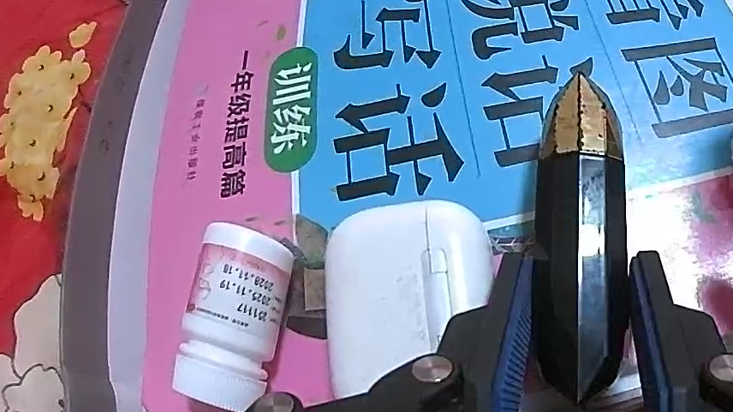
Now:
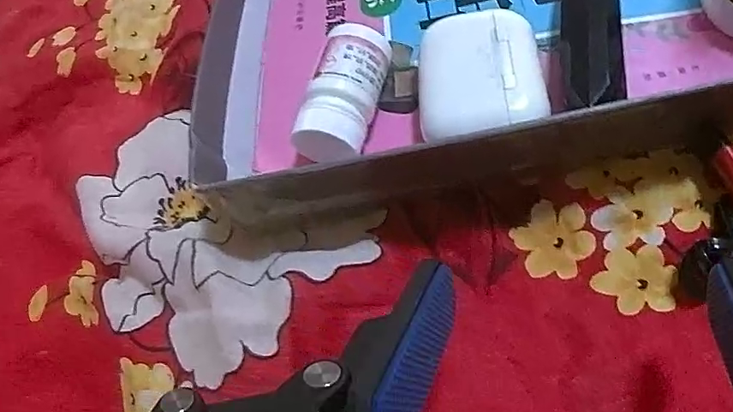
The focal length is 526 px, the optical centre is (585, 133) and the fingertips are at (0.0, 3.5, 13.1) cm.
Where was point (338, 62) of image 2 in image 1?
[213, 293]
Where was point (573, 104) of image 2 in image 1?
[548, 396]
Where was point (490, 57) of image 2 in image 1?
[419, 302]
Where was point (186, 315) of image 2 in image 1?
out of view
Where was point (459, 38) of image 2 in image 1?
[378, 258]
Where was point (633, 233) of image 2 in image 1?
out of view
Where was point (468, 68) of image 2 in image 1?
[388, 320]
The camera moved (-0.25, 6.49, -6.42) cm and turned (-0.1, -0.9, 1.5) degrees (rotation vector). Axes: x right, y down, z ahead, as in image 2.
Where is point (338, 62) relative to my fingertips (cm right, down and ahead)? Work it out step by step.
Same point in image 1: (213, 293)
Lens distortion: too large to triangulate
Depth ~ 16.5 cm
Right of the camera ~ -8.4 cm
Down from the camera ~ -2.4 cm
From the fingertips = (right, down, depth) - fingertips = (-8.4, -2.4, 16.5) - (0.0, 3.5, 13.1) = (-8.4, -5.9, 3.4) cm
Between the fingers? no
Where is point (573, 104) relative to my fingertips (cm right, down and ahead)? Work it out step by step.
Same point in image 1: (548, 396)
Lens distortion: noticeable, but triangulation still works here
Without the rotation = (548, 396) rotated by (0.1, 0.9, -1.5) degrees = (563, 395)
Shift in y = 395 - 104 = 291 px
Pixels from centre = 395 - 133 = 262 px
Depth = (focal length * move down - pixels from centre * move ahead) / shift = (526 * 6.49 - 262 * (-6.42)) / 291 = (3413.74 - (-1682.04)) / 291 = 5095.78 / 291 = 17.5 cm
Right of the camera = (x - centre x) * depth / focal length = (573 - 585) * 17.5 / 526 = -0.4 cm
Down from the camera = (y - centre y) * depth / focal length = (104 - 133) * 17.5 / 526 = -1.0 cm
From the fingertips = (right, down, depth) - fingertips = (-0.4, -1.0, 17.5) - (0.0, 3.5, 13.1) = (-0.4, -4.5, 4.4) cm
Between the fingers? no
